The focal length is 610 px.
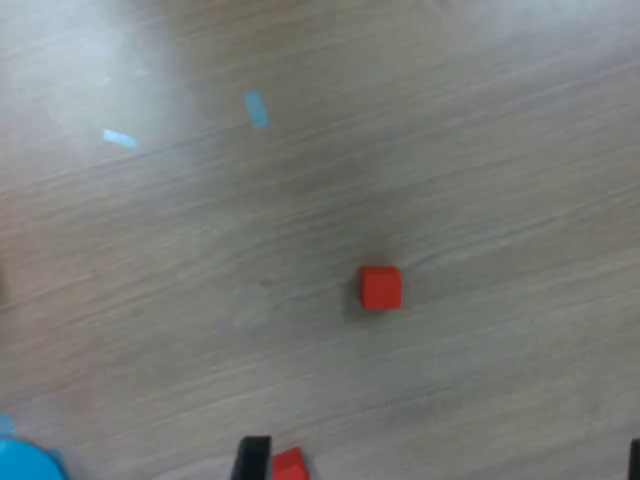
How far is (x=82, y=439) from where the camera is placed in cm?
44.5

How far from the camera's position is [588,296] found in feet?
1.466

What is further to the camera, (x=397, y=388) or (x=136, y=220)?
(x=397, y=388)

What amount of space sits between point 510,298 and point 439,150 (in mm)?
120

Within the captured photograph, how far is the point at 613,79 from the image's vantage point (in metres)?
0.423

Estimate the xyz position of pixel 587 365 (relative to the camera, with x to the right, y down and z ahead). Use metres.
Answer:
(0.198, 0.091, 0.455)

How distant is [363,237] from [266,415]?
149 mm

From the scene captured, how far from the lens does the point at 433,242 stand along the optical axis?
1.426 ft

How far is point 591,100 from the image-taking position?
1.394ft

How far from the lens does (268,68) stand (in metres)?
0.411

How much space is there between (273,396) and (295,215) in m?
0.134

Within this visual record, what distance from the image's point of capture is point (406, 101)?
0.418m

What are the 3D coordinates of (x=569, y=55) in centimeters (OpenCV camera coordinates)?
(17.0, -12.7, 41.9)

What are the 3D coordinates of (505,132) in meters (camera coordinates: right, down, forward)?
(0.129, -0.076, 0.425)

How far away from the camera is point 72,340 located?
43.3 centimetres

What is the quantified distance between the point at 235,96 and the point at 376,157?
10.4cm

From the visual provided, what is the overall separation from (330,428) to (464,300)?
13.6 cm

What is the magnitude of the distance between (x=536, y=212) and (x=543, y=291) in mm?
58

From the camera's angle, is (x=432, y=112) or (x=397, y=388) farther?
(x=397, y=388)

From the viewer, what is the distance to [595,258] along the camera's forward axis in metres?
0.443

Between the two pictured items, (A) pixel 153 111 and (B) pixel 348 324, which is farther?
(B) pixel 348 324
